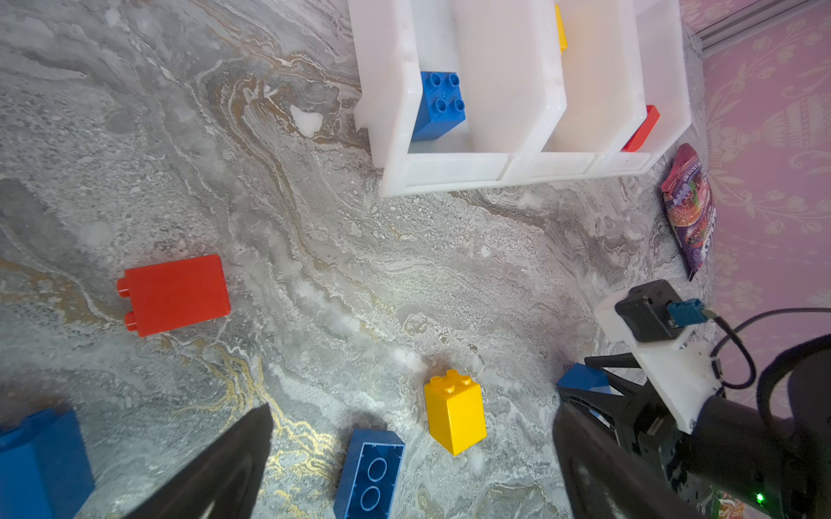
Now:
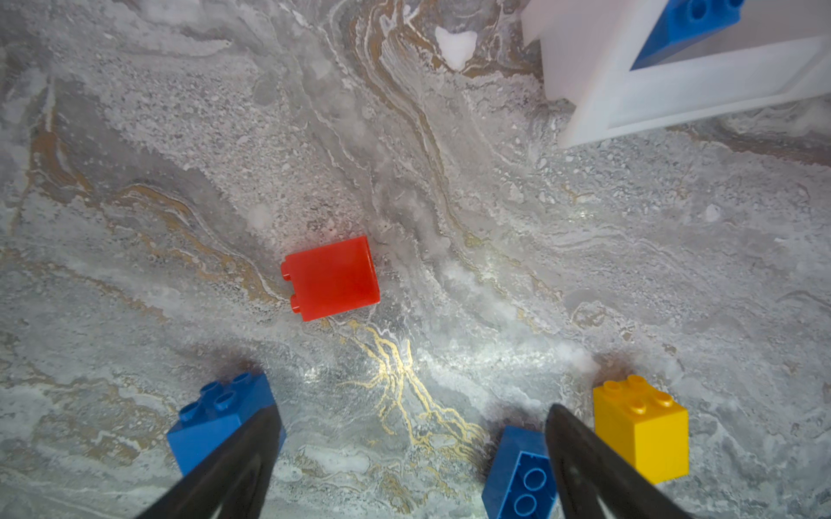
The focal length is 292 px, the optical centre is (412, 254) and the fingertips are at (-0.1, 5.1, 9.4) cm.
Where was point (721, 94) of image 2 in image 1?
[468, 175]
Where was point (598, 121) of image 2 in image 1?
[399, 181]
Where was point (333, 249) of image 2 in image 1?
[181, 265]
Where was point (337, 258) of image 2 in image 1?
[185, 273]
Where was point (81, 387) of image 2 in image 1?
out of view
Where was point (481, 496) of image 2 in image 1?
[333, 511]
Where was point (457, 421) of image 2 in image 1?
[309, 434]
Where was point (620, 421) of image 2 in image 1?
[440, 405]
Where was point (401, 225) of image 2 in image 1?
[256, 249]
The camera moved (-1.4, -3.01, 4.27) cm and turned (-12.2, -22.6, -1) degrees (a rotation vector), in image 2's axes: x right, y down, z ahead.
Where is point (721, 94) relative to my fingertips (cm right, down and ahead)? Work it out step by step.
Same point in image 1: (468, 175)
Lens distortion: small
Corrected for the turn = (468, 175) rotated by (12.2, 22.6, 1) degrees = (621, 82)
Shift in x = 621 − 721 = -100 px
Pixels from centre = 621 − 412 = 209 px
Depth = (focal length × move right − pixels from centre × move ahead) ÷ shift = (292 × (-1.4) − 209 × 4.27) ÷ (-100) = (-408.8 − 892.43) ÷ (-100) = -1301.23 ÷ (-100) = 13.0 cm
Right of the camera ≈ 13.8 cm
Down from the camera ≈ -6.7 cm
Offset = (right, down, depth) − fingertips = (13.8, -6.7, 13.0) − (-0.1, 5.1, 9.4) = (13.9, -11.8, 3.6) cm
Is that point where the fingertips would close? no
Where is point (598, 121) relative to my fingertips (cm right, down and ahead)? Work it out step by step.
Same point in image 1: (399, 181)
Lens distortion: small
Corrected for the turn = (399, 181) rotated by (12.2, 22.6, 1) degrees = (525, 102)
Shift in x = 525 − 598 = -73 px
Pixels from centre = 525 − 412 = 113 px
Depth = (focal length × move right − pixels from centre × move ahead) ÷ shift = (292 × (-1.4) − 113 × 4.27) ÷ (-73) = (-408.8 − 482.51) ÷ (-73) = -891.31 ÷ (-73) = 12.2 cm
Right of the camera ≈ 7.8 cm
Down from the camera ≈ -5.2 cm
Offset = (right, down, depth) − fingertips = (7.8, -5.2, 12.2) − (-0.1, 5.1, 9.4) = (7.9, -10.3, 2.8) cm
Is that point where the fingertips would close? no
